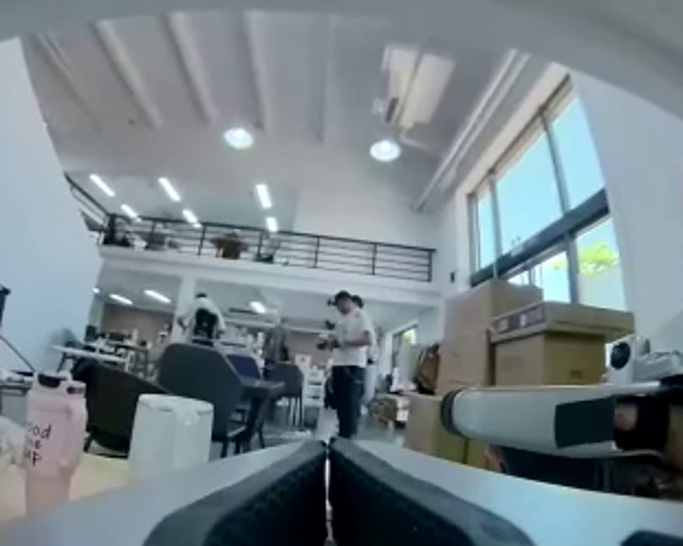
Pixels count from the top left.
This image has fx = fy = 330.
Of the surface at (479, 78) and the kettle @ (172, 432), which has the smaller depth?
The kettle @ (172, 432), by the look of it.

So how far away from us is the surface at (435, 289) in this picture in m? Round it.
6.4 m.

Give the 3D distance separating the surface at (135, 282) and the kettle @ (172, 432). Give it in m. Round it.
It comes to 7.3 m.

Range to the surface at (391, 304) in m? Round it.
It's roughly 6.6 m from the lens.

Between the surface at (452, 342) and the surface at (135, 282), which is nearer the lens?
Pretty sure it's the surface at (452, 342).

